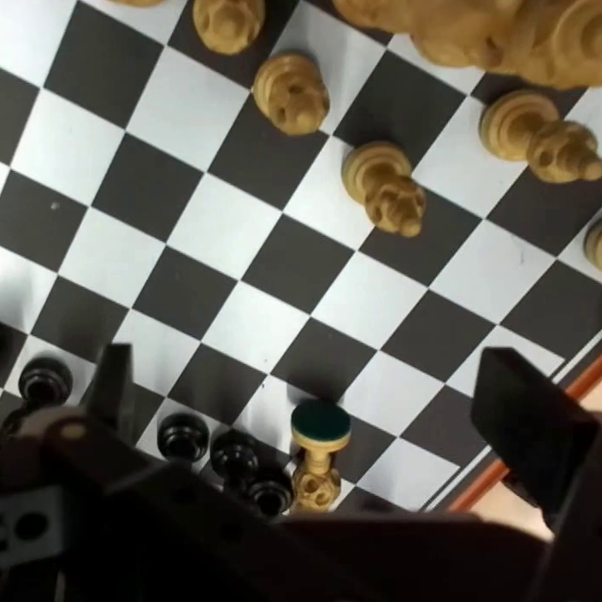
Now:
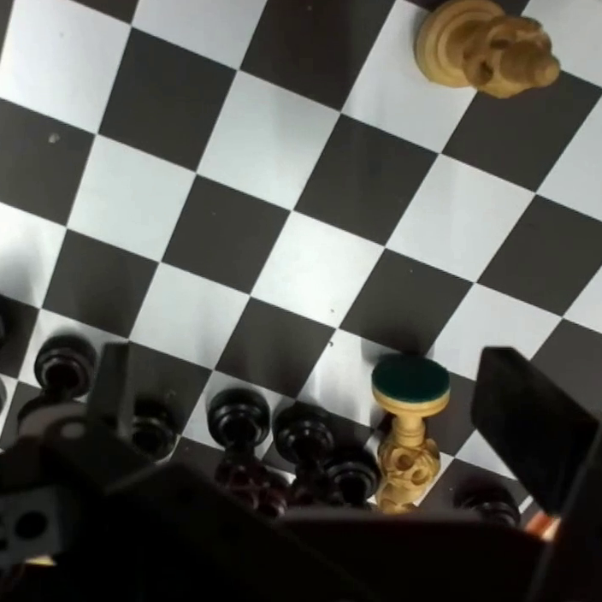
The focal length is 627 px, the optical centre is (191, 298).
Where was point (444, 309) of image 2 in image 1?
[353, 368]
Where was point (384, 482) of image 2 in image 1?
[296, 500]
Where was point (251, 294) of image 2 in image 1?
[202, 341]
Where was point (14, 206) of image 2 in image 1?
[17, 253]
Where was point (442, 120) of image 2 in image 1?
[359, 227]
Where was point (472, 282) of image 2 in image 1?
[376, 350]
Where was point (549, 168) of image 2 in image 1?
[439, 271]
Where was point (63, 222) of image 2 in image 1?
[55, 270]
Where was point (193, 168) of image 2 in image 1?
[164, 240]
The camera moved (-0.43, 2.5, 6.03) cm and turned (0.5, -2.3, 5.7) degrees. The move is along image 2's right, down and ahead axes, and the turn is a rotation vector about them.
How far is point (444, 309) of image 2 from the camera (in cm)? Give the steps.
In image 1: (353, 368)
Lens distortion: small
With the camera's turn undone = (353, 368) rotated by (-0.5, 2.3, -5.7) degrees = (387, 356)
Parallax in x = 387 − 444 = -57 px
Pixels from centre = 387 − 191 = 196 px
Depth = (focal length × move right − pixels from centre × move ahead) ÷ parallax = (627 × (-0.43) − 196 × 6.03) ÷ (-57) = (-269.61 − 1181.88) ÷ (-57) = -1451.49 ÷ (-57) = 25.5 cm
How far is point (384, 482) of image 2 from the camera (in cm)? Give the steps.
In image 1: (296, 500)
Lens distortion: small
With the camera's turn undone = (296, 500) rotated by (-0.5, 2.3, -5.7) degrees = (342, 495)
Parallax in x = 342 − 384 = -42 px
Pixels from centre = 342 − 191 = 151 px
Depth = (focal length × move right − pixels from centre × move ahead) ÷ parallax = (627 × (-0.43) − 151 × 6.03) ÷ (-42) = (-269.61 − 910.53) ÷ (-42) = -1180.14 ÷ (-42) = 28.1 cm
